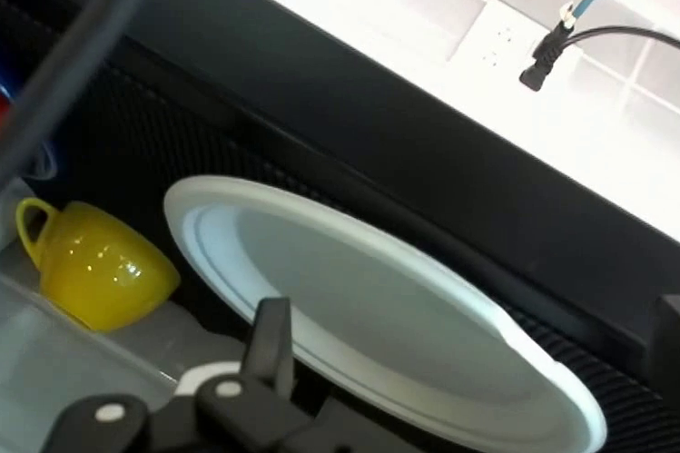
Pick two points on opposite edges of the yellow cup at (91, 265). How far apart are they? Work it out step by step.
True size: about 11.2 cm
Endpoints: (16, 209), (152, 311)
Size in the image = sqrt((152 - 16)^2 + (311 - 209)^2) = 170 px
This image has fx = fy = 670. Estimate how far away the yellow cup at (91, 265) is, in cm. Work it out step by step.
Depth = focal length * true size / size in the image = 670 * 11.2 / 170 = 44.1 cm
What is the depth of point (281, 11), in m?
0.253
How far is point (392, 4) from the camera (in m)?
0.716
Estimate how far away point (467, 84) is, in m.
0.696
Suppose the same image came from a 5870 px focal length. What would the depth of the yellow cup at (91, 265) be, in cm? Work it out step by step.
Depth = focal length * true size / size in the image = 5870 * 11.2 / 170 = 386.7 cm
